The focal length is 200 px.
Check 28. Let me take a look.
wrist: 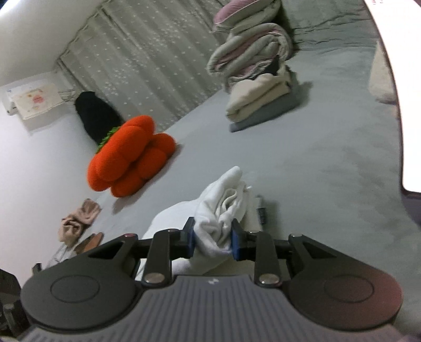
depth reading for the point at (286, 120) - 36 centimeters
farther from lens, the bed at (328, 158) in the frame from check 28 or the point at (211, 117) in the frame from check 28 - The point at (211, 117) in the frame from check 28
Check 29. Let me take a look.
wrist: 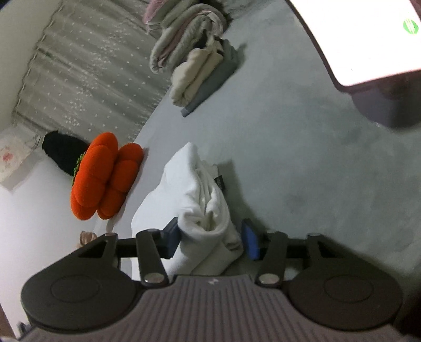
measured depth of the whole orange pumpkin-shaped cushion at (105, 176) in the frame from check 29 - 51 centimeters
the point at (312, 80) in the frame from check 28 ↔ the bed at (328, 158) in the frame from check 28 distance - 33 centimeters
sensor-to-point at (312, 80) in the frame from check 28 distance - 42 centimeters
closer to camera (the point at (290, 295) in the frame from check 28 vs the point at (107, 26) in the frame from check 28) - The point at (290, 295) in the frame from check 28
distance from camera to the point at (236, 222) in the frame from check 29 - 17 centimeters
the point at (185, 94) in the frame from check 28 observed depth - 205 centimeters
